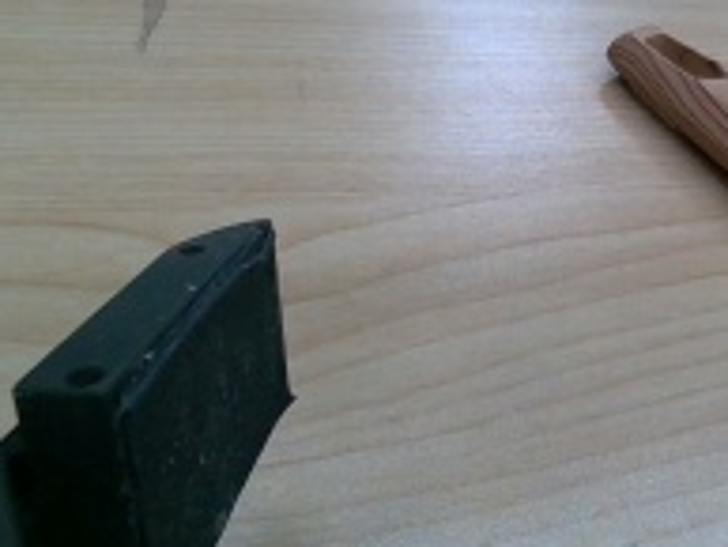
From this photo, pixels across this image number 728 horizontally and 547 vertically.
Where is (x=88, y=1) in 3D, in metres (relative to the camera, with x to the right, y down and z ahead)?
(-0.065, -0.066, 0.211)

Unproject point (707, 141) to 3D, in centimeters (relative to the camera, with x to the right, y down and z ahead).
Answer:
(7.5, -2.9, 17.0)

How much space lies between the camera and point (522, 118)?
18.4cm

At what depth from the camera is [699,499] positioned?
4.84 inches

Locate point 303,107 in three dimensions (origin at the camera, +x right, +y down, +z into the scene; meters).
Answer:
(-0.013, -0.037, 0.186)

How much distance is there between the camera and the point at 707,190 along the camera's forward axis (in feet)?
0.555

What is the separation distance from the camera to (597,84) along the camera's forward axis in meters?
0.193

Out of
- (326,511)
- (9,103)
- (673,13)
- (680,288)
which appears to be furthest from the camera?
(673,13)

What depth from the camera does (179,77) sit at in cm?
19.2

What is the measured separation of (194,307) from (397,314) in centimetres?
7.1

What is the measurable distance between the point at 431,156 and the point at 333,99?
1.11 inches

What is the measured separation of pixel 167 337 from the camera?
0.075 metres

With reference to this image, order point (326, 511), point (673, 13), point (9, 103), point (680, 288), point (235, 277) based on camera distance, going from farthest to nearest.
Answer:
point (673, 13)
point (9, 103)
point (680, 288)
point (326, 511)
point (235, 277)

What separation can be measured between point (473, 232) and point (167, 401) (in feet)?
0.319

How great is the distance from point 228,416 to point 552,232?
93mm

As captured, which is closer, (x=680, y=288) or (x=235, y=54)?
(x=680, y=288)

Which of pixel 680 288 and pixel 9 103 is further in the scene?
pixel 9 103

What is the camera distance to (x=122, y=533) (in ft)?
0.231

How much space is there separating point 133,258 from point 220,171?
1.03 inches

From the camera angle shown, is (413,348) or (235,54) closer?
(413,348)

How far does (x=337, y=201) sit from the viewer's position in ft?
0.546

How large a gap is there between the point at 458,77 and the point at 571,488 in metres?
0.106

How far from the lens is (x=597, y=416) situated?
5.24 inches
